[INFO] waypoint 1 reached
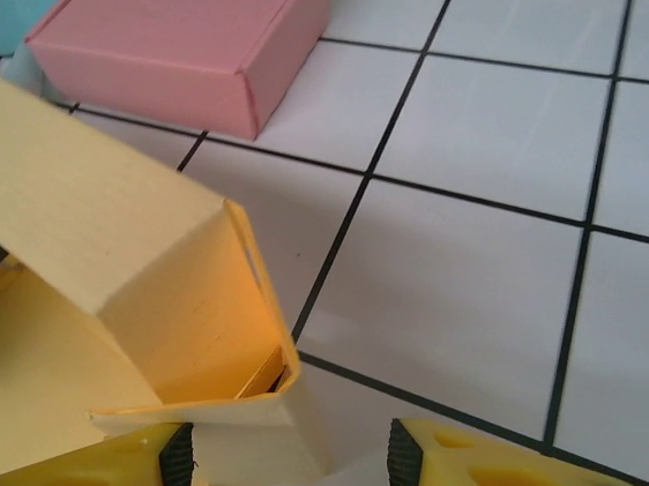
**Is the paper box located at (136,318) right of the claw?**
No

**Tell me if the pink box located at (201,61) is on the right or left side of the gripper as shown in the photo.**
left

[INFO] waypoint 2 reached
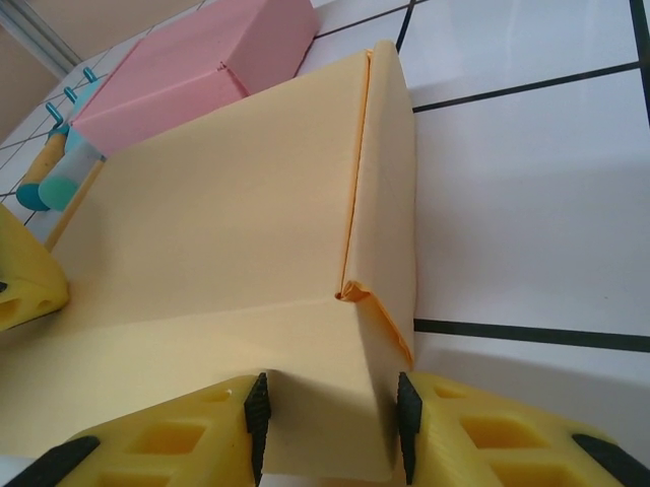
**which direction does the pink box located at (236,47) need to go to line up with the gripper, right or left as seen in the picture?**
right

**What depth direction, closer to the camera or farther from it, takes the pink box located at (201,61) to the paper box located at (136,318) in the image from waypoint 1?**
closer

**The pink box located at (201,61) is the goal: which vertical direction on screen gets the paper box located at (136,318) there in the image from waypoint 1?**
up

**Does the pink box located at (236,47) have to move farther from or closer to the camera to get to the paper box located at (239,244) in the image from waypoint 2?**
closer

